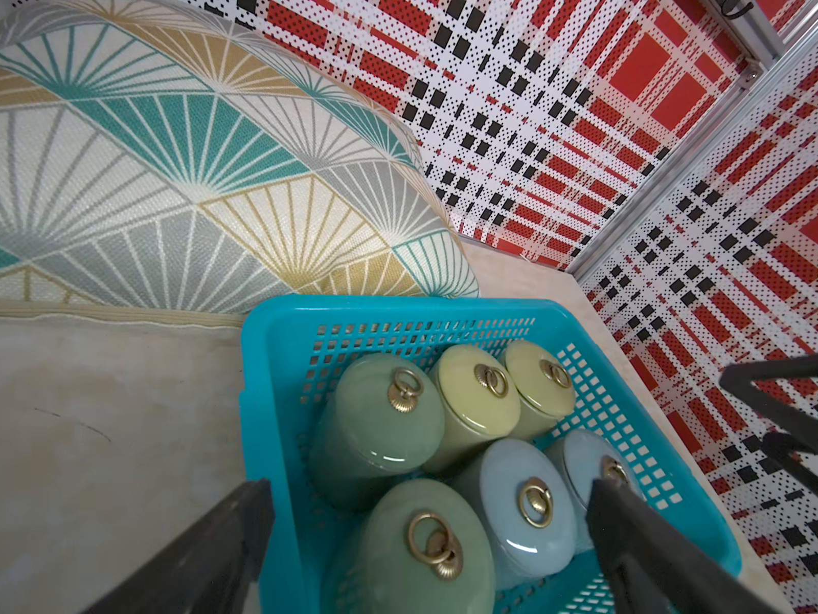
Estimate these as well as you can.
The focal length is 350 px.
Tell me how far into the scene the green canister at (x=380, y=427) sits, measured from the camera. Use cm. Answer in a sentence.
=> Its depth is about 21.1 cm.
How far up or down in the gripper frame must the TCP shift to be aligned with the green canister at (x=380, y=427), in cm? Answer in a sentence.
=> Go 7.0 cm down.
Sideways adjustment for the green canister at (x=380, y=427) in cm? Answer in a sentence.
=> My estimate is 2.9 cm left.
